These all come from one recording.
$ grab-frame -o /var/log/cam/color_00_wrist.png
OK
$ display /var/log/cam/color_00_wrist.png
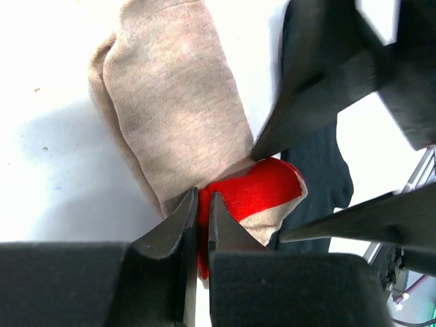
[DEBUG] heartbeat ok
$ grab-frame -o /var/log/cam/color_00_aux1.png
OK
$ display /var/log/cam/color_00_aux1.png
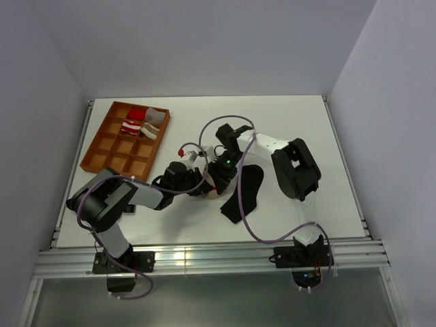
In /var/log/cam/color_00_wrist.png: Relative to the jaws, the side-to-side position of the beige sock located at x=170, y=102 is 0.018 metres to the left.
